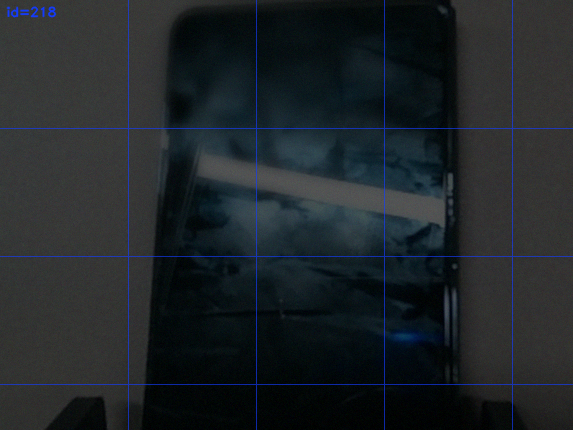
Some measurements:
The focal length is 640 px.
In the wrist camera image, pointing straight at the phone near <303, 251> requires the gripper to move up.
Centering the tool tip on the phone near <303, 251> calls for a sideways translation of 2mm right.
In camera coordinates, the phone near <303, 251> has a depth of 149mm.
